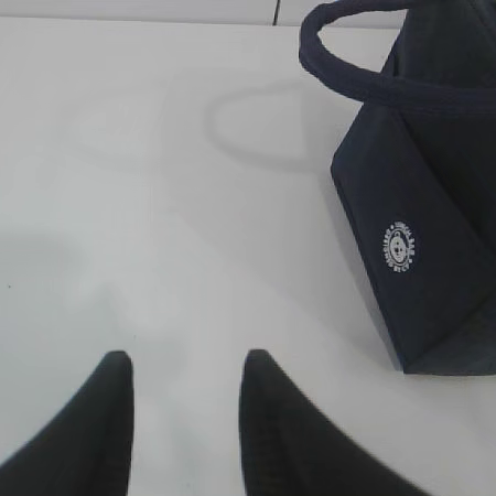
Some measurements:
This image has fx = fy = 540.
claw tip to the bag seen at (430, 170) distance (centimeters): 18.5
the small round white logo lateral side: right
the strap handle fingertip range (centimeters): 16.5
